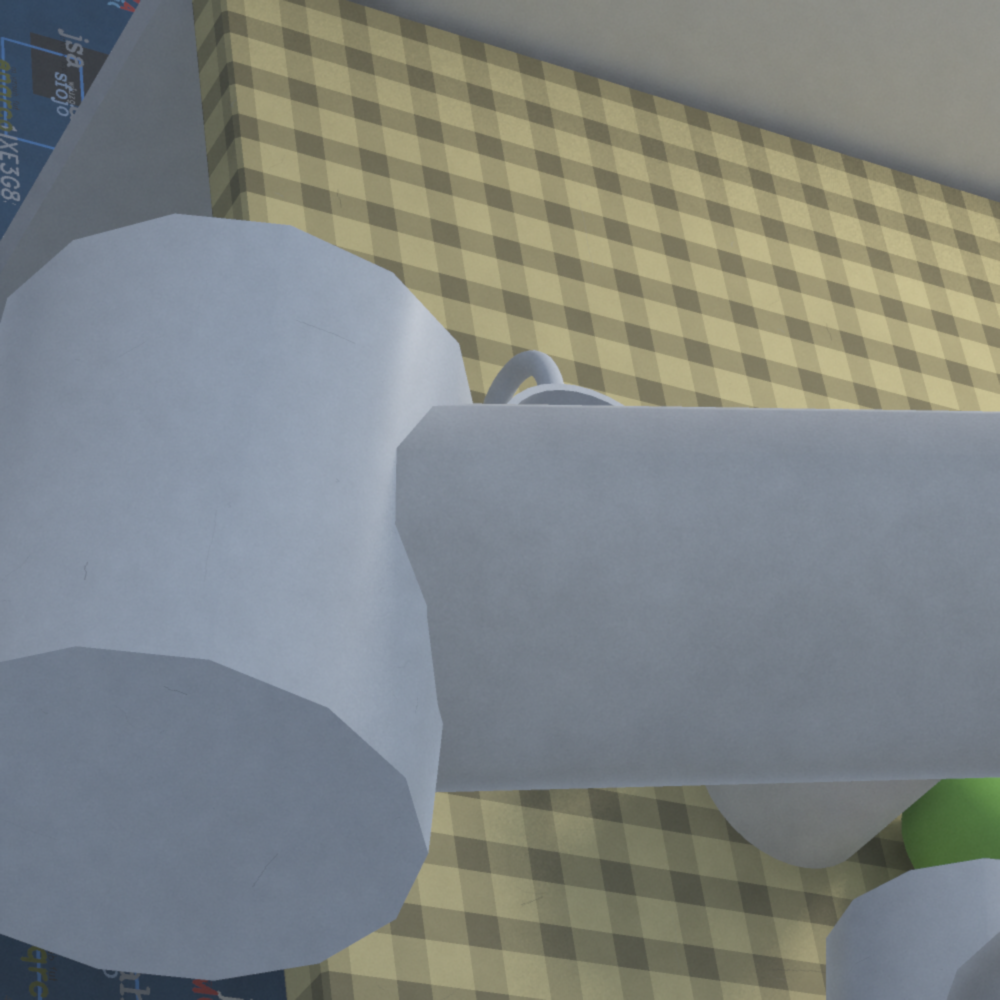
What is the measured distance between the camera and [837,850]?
3.590 ft

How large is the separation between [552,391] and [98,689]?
1.982 ft

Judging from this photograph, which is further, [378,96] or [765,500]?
[378,96]

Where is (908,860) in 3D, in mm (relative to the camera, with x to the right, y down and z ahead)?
(163, 144, 1132)

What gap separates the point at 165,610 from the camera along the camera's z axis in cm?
46.8

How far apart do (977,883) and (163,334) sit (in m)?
0.38

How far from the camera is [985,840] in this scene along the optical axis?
1.09m

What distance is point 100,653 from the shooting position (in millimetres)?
463

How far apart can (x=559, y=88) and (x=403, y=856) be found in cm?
85.8

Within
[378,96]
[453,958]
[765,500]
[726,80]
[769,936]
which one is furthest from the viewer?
[726,80]

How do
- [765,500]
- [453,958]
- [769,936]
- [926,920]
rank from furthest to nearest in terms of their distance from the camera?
[769,936] > [453,958] > [926,920] > [765,500]

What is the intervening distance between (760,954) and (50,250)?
1.788 feet

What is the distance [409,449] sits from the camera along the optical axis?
51.8 centimetres

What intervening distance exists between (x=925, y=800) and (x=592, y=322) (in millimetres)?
263

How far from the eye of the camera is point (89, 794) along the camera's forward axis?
1.613ft

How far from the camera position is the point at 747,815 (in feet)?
3.57

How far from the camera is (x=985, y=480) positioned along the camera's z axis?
548 millimetres

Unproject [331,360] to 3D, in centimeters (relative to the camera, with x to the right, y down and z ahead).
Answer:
(-3.1, -2.5, 51.7)

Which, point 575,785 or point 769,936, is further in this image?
point 769,936

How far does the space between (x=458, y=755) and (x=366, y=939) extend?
466mm

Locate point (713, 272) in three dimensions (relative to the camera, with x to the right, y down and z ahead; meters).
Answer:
(0.097, -0.103, 1.293)

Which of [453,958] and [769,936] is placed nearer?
[453,958]

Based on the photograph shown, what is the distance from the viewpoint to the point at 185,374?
0.51 m
